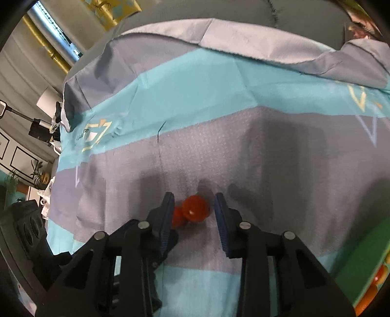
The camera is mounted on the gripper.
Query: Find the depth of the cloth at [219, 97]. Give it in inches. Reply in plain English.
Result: The camera is separated from the cloth at [219, 97] by 8.7 in.
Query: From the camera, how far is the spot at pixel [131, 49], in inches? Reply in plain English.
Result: Looking through the camera, the spot at pixel [131, 49] is about 11.2 in away.
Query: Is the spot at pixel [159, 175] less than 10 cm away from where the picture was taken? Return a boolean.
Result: false
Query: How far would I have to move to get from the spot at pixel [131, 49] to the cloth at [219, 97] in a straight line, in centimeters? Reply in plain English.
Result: The actual distance between the spot at pixel [131, 49] and the cloth at [219, 97] is close to 28.3 cm.
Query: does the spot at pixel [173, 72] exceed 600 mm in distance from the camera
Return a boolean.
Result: false
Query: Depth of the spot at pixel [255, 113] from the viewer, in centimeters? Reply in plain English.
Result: Seen from the camera, the spot at pixel [255, 113] lies at a depth of 14.5 cm.
